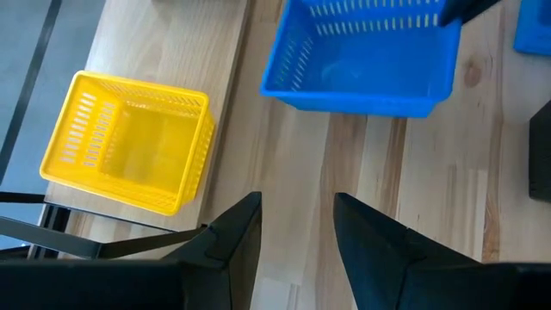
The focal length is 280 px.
Is 0.16 meters of forward travel too little to carry the fingertips to the point where they line up with the yellow basket @ (126, 151)?
Options: No | Yes
=> Yes
Does the yellow basket @ (126, 151) appear to the left of the jaws?
Options: Yes | No
=> Yes
the move from the blue basket @ (362, 58) to the yellow basket @ (126, 151) in camera left/right, up/down, forward/back?
Options: 0.284 meters to the right; 0.114 meters down; 0.013 meters back | 0.284 meters to the left; 0.114 meters up; 0.013 meters back | 0.284 meters to the left; 0.114 meters down; 0.013 meters back | 0.284 meters to the right; 0.114 meters up; 0.013 meters back
=> 0.284 meters to the left; 0.114 meters down; 0.013 meters back
